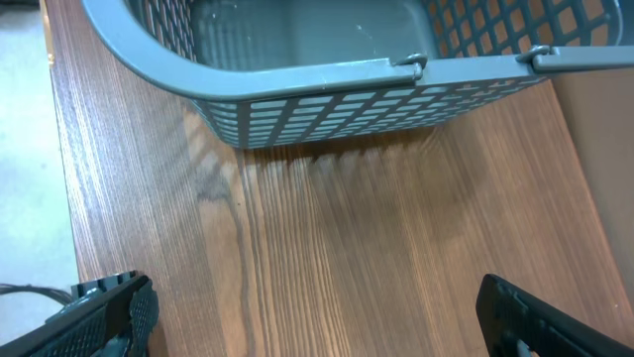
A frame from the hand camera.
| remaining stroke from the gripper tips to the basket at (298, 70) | 4.3 in |
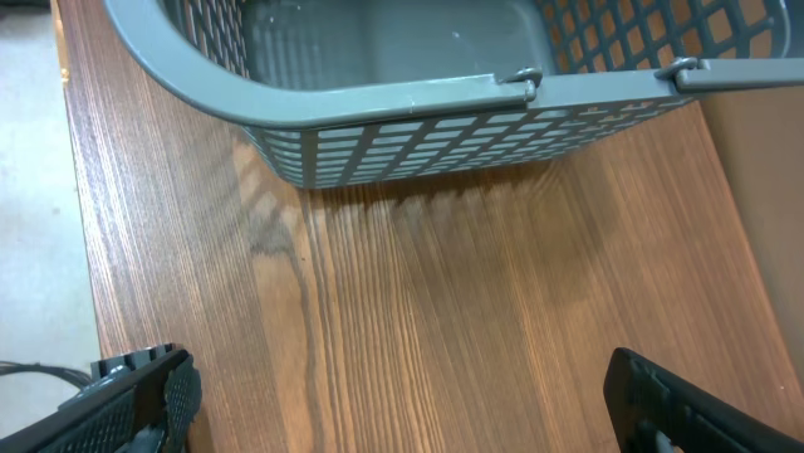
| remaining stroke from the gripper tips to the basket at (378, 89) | 4.3 in |
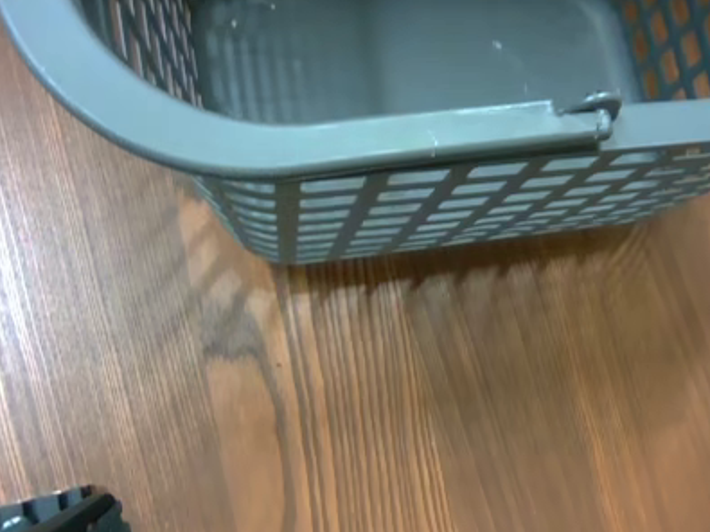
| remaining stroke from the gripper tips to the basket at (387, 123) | 4.3 in |
